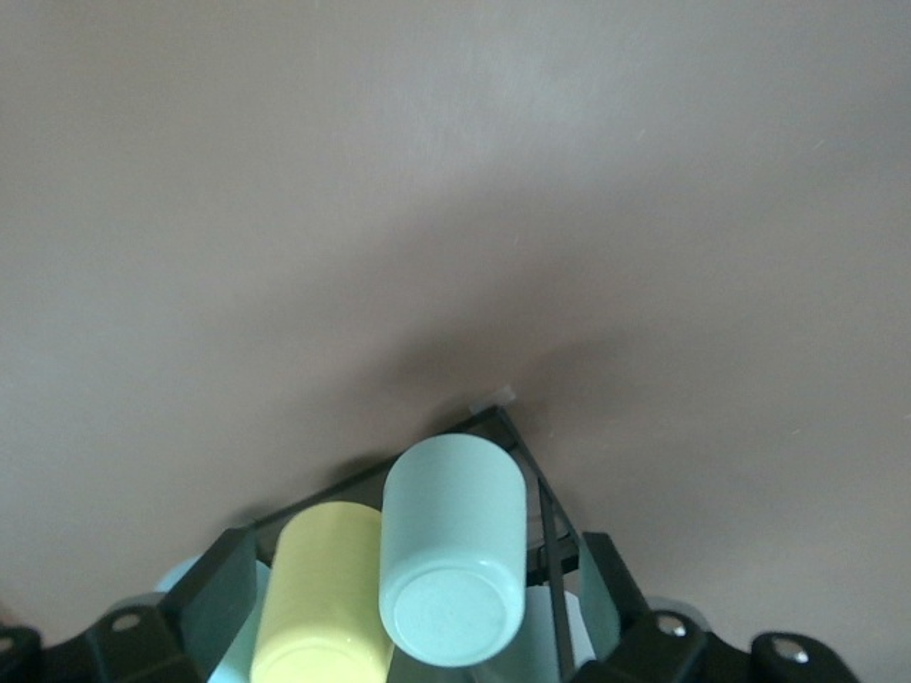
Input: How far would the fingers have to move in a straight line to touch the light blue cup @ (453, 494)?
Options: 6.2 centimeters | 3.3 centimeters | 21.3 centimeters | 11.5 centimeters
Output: 6.2 centimeters
